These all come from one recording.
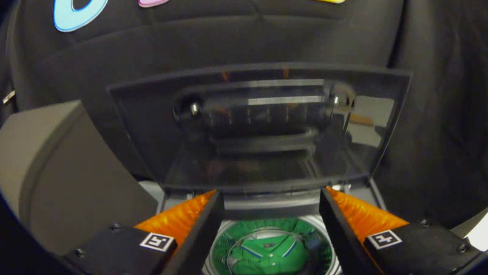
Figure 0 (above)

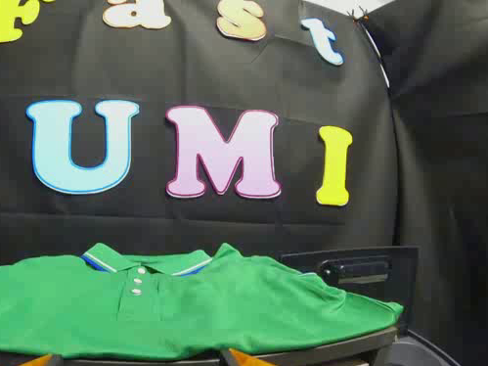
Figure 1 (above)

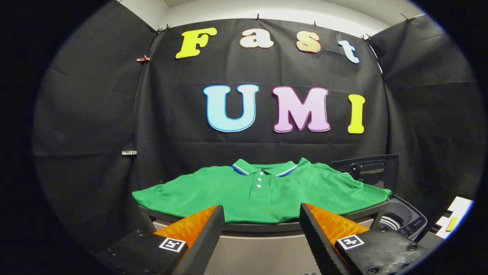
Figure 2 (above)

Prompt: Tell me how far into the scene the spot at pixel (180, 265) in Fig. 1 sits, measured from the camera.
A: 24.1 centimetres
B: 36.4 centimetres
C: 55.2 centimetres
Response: B

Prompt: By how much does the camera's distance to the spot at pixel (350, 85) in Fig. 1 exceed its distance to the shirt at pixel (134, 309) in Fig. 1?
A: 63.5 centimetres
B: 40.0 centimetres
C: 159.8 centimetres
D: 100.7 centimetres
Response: D

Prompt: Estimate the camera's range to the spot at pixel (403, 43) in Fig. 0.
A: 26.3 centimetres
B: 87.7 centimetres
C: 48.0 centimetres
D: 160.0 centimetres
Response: C

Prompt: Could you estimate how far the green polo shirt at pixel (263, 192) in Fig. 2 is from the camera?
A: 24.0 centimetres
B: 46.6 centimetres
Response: A

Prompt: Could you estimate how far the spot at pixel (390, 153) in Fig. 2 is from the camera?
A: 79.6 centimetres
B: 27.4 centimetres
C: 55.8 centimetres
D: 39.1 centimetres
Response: A

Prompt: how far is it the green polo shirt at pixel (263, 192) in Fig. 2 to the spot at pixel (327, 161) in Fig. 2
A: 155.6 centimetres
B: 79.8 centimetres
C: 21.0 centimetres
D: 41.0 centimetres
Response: B

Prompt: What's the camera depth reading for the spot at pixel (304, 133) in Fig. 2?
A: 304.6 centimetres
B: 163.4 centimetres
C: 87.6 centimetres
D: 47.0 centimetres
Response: C

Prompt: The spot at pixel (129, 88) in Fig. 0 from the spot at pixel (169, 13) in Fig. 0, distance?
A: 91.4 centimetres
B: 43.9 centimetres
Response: B

